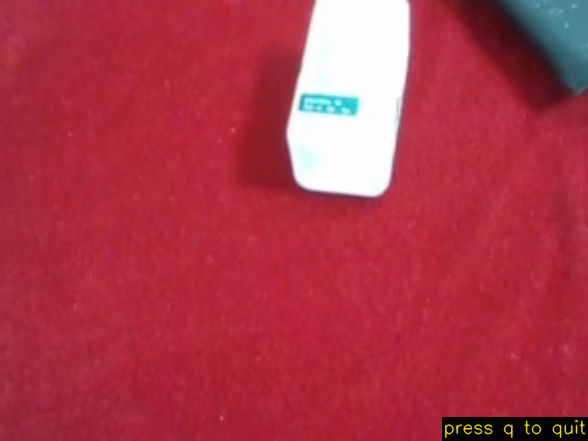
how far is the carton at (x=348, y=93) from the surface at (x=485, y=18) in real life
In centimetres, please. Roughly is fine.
Straight-line distance, the surface at (x=485, y=18) to the carton at (x=348, y=93): 11 centimeters.
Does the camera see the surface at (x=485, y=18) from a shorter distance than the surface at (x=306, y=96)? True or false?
False
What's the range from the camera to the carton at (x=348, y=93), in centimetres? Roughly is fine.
The distance from the camera to the carton at (x=348, y=93) is 40 centimeters.
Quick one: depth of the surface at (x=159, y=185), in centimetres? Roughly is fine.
The estimated depth of the surface at (x=159, y=185) from the camera is 43 centimeters.
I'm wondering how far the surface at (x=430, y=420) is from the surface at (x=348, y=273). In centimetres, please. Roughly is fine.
Taking depth into account, the surface at (x=348, y=273) and the surface at (x=430, y=420) are 7 centimeters apart.
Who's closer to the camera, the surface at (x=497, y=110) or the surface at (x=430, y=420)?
Comparing how far the surface at (x=497, y=110) and the surface at (x=430, y=420) are from the camera, the nearer is the surface at (x=430, y=420).
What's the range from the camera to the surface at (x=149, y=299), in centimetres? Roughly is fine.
The surface at (x=149, y=299) sits 40 centimeters from the camera.
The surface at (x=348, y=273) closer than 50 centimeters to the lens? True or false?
True
